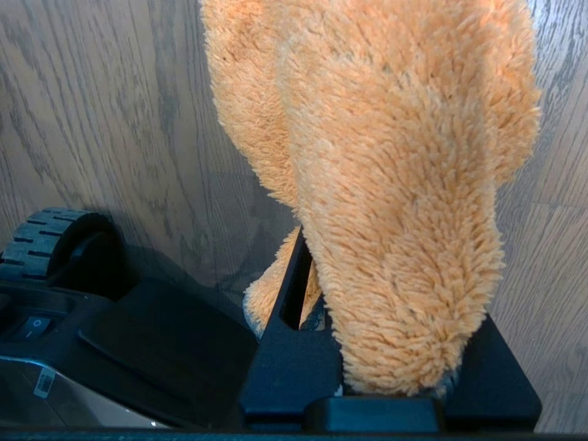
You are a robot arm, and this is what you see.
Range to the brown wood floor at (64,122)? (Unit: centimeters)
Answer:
Somewhere near 47.4 centimeters.
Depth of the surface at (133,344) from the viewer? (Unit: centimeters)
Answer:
Close to 39.4 centimeters.
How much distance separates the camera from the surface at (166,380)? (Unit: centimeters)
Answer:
38.9 centimeters.
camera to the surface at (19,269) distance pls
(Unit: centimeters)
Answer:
Estimated at 42.5 centimeters.
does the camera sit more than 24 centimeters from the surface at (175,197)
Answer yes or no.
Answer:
Yes.
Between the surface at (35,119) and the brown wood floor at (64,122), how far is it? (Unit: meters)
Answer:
It's about 0.034 meters.
